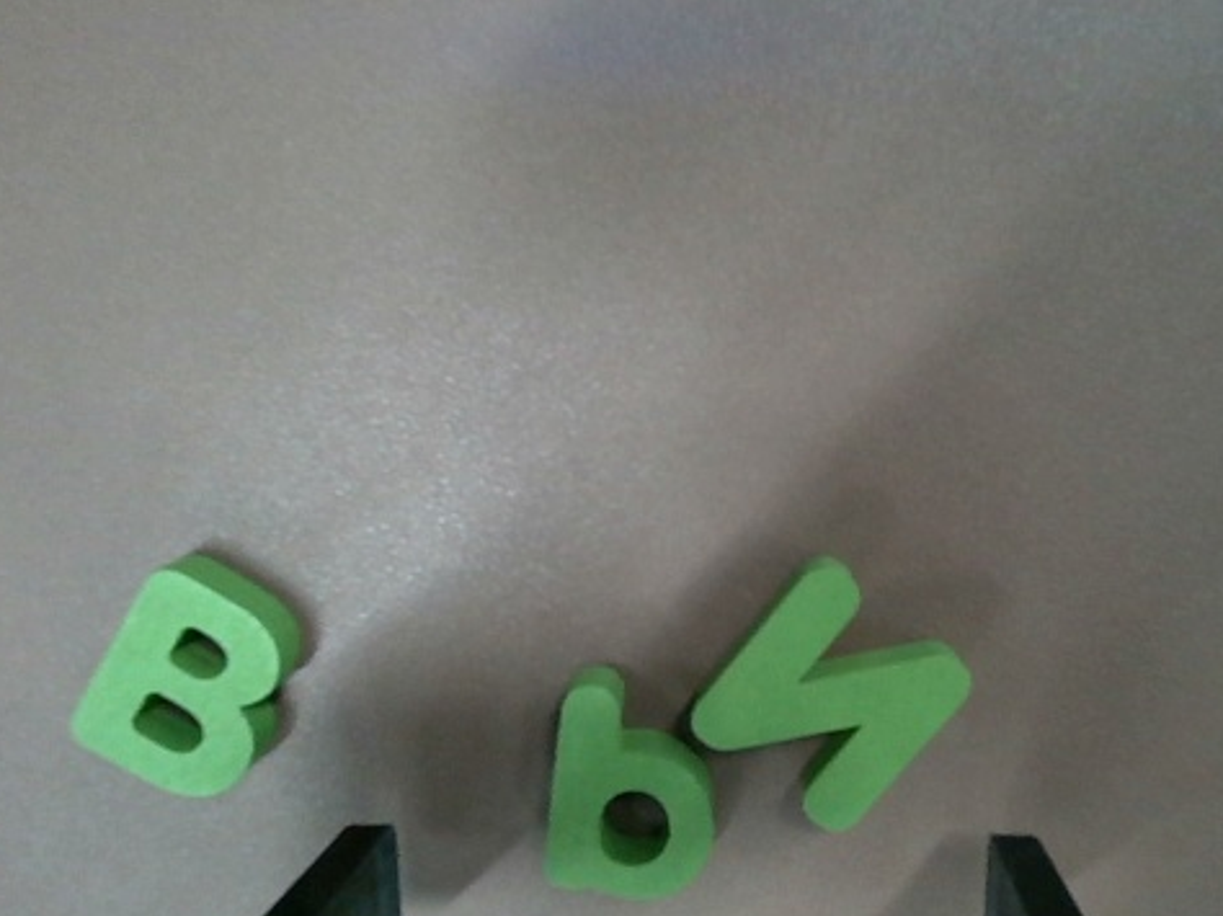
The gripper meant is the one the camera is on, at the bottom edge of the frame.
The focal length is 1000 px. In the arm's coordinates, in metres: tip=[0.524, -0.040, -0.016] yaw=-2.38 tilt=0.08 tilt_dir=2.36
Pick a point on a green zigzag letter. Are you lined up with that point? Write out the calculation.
Green zigzag letter: pixel (883, 700)
Going straight down, the gripper lands at: (693, 881)
Offset right in the image ≈ 0.030 m
Offset up in the image ≈ 0.037 m
Image right, in the arm's axes = (cos(yaw), sin(yaw)) = (cos(-2.38), sin(-2.38)) = (-0.724, -0.690)
Image up, in the arm's axes = (-sin(yaw), cos(yaw)) = (0.690, -0.724)
Move = offset right * image right + offset up * image up = 0.030 * (-0.724, -0.690) + 0.037 * (0.690, -0.724) = (0.004, -0.047) m
Goal = tip + move = (0.524, -0.040) + (0.004, -0.047) = (0.528, -0.087) m
Distance to move = sqrt(0.004^2 + (-0.047)^2) = 0.047 m
Lined up (within 0.02 m)? 0.047 >= 0.02, so no
